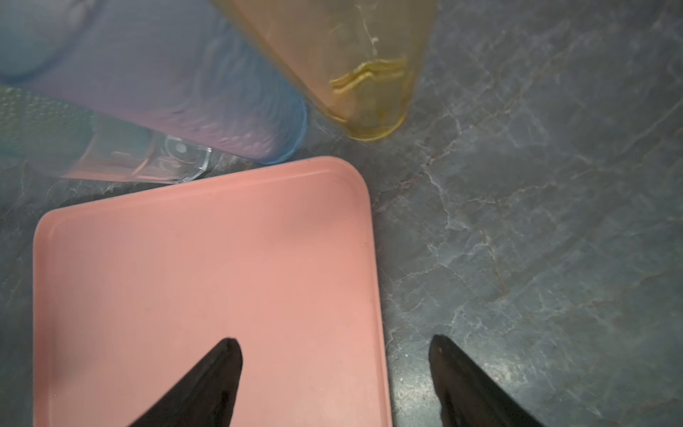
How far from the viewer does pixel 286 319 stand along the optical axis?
19.1 centimetres

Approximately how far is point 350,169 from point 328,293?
90mm

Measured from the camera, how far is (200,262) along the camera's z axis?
8.60 inches

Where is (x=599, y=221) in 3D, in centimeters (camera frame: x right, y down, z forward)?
(15.6, 0.5, 14.0)

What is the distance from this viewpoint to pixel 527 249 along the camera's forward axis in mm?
150

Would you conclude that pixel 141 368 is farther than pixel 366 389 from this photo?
Yes

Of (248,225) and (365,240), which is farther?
(248,225)

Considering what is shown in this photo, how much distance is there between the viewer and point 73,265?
270 millimetres

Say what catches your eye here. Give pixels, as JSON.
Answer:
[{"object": "orange glass", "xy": [355, 74]}]

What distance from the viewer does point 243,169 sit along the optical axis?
213 millimetres

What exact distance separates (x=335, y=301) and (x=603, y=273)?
6.44 inches

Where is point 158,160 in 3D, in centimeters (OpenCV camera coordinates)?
(-13.1, -3.6, 17.9)

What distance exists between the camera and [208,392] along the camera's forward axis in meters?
0.072

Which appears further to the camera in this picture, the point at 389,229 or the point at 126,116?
the point at 389,229

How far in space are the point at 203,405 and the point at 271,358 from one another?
0.138m

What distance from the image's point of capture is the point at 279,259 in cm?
19.6

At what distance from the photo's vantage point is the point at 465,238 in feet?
0.526
